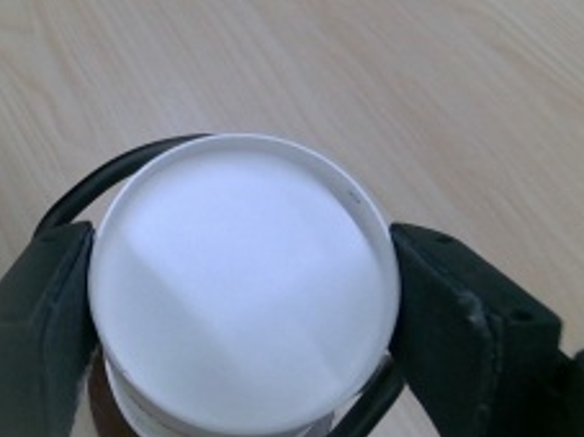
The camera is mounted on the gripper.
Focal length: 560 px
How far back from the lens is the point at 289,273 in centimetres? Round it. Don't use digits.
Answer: nine centimetres
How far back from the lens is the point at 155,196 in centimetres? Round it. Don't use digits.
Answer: nine centimetres
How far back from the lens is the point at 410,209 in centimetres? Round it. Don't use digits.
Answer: thirty centimetres
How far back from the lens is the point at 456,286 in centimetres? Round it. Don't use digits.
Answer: eight centimetres
